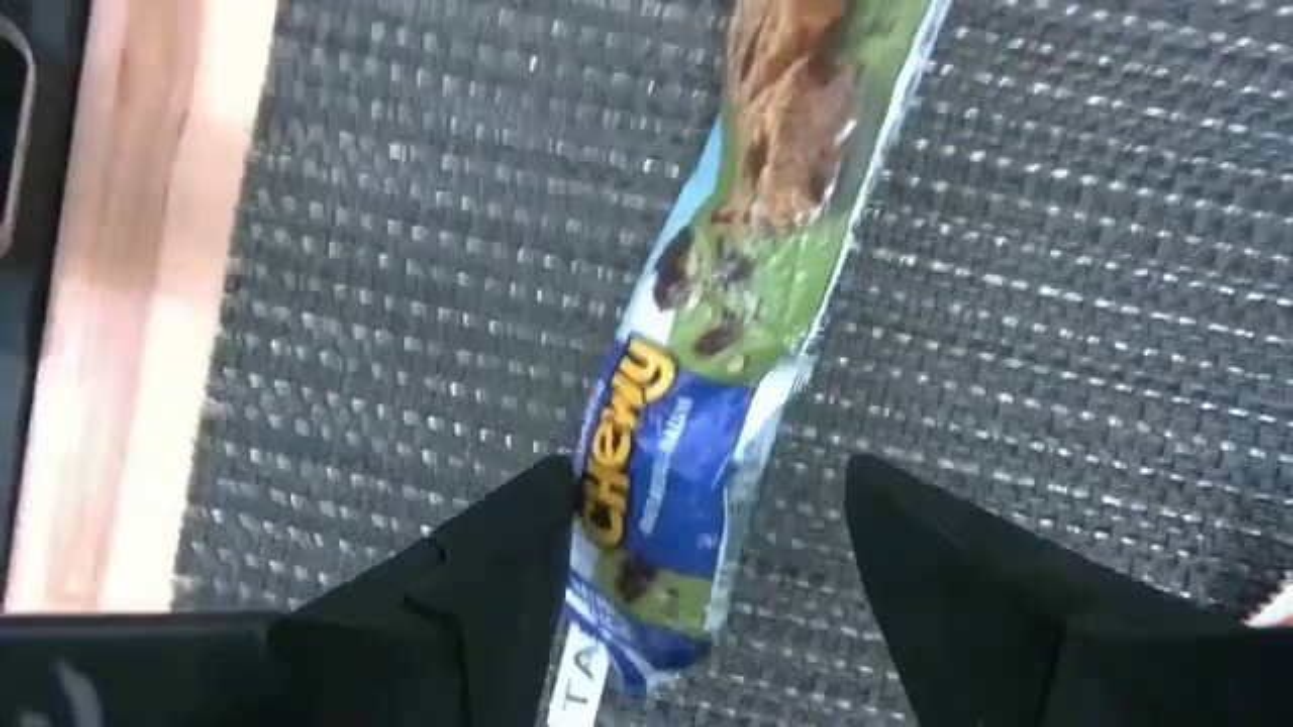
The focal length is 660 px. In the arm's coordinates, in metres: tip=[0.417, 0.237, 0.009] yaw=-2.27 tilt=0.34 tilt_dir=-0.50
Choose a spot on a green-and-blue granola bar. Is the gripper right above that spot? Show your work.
Green-and-blue granola bar: at (698, 406)
Going straight down, the gripper lands at: (715, 479)
Error right in the picture ≈ -0.002 m
Error up in the picture ≈ 0.013 m
Picture right, in the arm's axes = (cos(yaw), sin(yaw)) = (cos(-2.27), sin(-2.27)) = (-0.644, -0.765)
Picture up, in the arm's axes = (-sin(yaw), cos(yaw)) = (0.765, -0.644)
Move = error right × picture right + error up × picture up = -0.002 × (-0.644, -0.765) + 0.013 × (0.765, -0.644) = (0.011, -0.007) m
Target = tip + move = (0.417, 0.237) + (0.011, -0.007) = (0.428, 0.230) m
Length of the move = √(0.011² + (-0.007)²) = 0.013 m
Lined up (within 0.02 m)? 0.013 < 0.02, so yes
